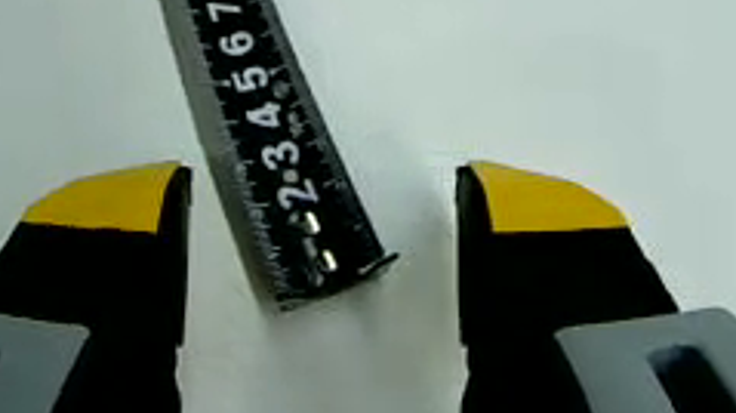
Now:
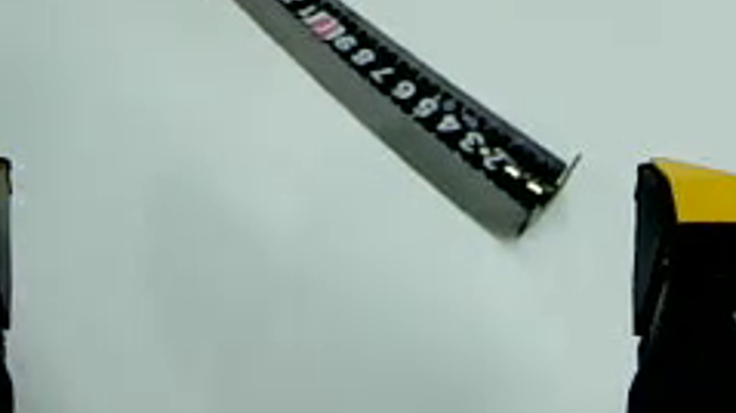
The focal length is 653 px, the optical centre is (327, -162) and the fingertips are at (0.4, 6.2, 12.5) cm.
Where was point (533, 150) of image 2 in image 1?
[350, 207]
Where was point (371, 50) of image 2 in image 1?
out of view
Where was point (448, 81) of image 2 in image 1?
[294, 56]
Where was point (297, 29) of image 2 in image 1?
out of view
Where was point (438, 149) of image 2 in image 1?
[228, 148]
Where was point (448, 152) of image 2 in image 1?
[236, 158]
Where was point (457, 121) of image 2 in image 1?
[278, 117]
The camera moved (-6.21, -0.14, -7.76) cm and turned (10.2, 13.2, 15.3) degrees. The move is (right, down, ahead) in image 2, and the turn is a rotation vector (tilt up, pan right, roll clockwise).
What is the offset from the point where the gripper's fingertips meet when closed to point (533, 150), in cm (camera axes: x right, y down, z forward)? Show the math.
Same point in image 1: (350, 207)
Lens distortion: large, but it mostly cancels out here
Without the rotation = (350, 207) rotated by (-10.2, -13.2, -15.3) degrees = (320, 377)
Shift in y = 377 - 150 = 227 px
Pixels from centre = 377 - (-162) = 539 px
Depth = (focal length * move down - pixels from centre * move ahead) / shift = (653 * (-0.14) - 539 * (-7.76)) / 227 = (-91.42 - (-4182.64)) / 227 = 4091.22 / 227 = 18.0 cm
Right of the camera ~ 6.4 cm
Down from the camera ~ 9.7 cm
Offset = (right, down, depth) - fingertips = (6.4, 9.7, 18.0) - (0.4, 6.2, 12.5) = (6.0, 3.5, 5.5) cm
Is that point where the fingertips would close? no
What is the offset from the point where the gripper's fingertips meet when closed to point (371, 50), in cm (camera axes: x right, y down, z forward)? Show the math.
Same point in image 1: out of view, so can't triangulate
Depth ~ 22.3 cm
Right of the camera ~ 1.6 cm
Down from the camera ~ 7.5 cm
Offset = (right, down, depth) - fingertips = (1.6, 7.5, 22.3) - (0.4, 6.2, 12.5) = (1.2, 1.3, 9.8) cm
Is that point where the fingertips would close? no
